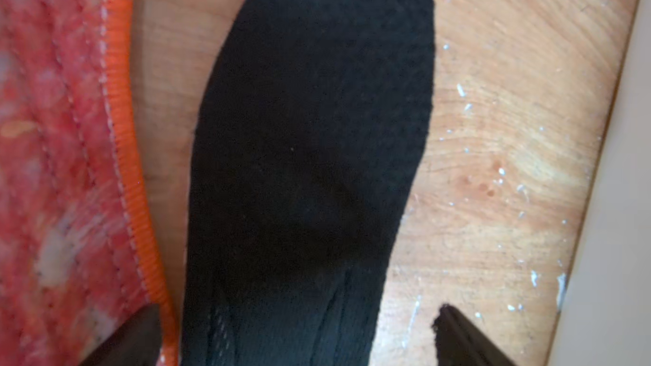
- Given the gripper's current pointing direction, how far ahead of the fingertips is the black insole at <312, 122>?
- 0.032 meters
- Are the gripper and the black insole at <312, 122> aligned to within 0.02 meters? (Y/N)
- N
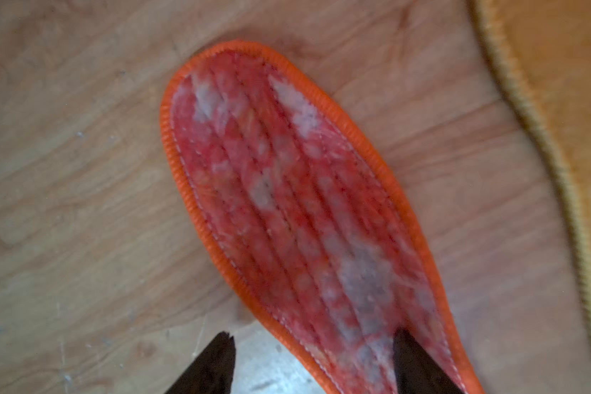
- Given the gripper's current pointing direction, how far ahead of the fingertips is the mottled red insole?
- 0.017 meters
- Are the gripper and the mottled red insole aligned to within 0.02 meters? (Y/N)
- N
